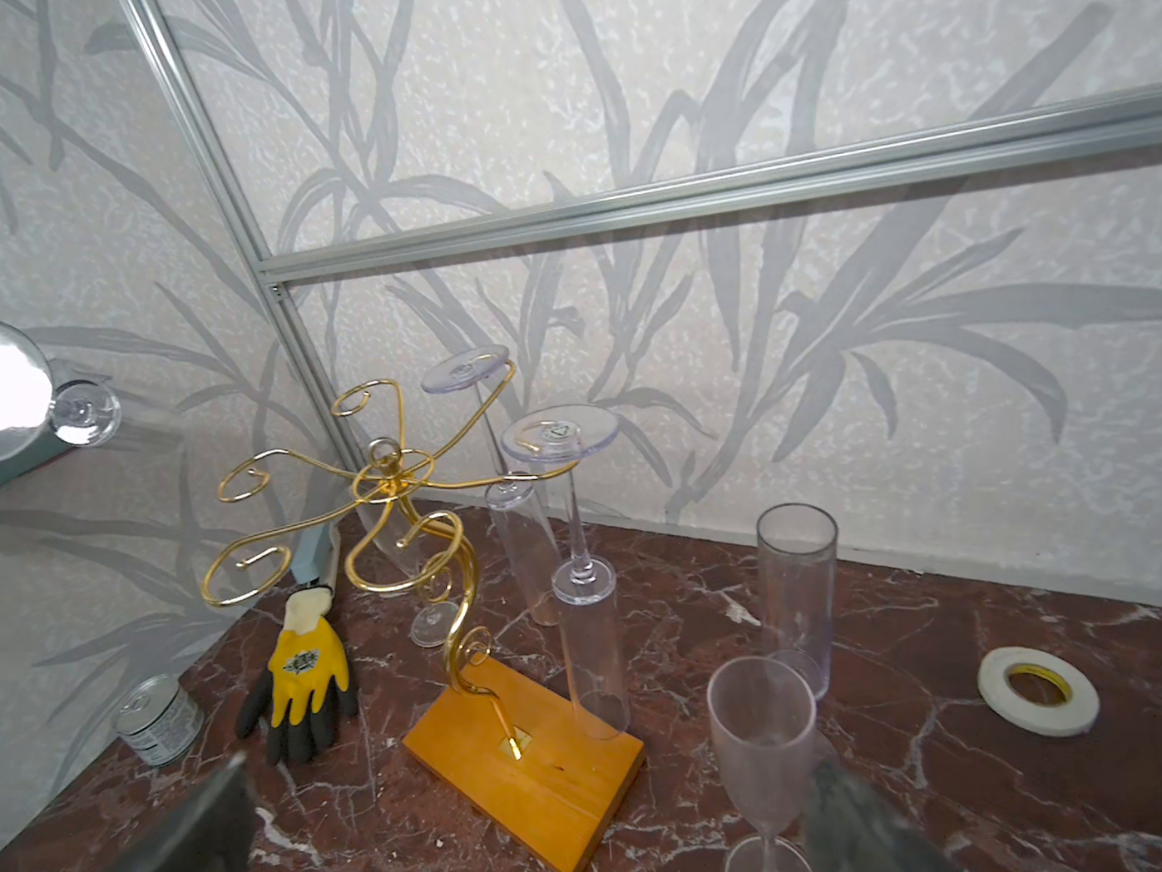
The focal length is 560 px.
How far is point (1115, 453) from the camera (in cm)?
49.3
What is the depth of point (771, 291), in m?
0.561
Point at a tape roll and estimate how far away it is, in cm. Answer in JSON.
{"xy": [1070, 717], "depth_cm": 43.8}
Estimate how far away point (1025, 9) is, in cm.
38.3
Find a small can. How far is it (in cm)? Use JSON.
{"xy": [161, 717], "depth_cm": 63.7}
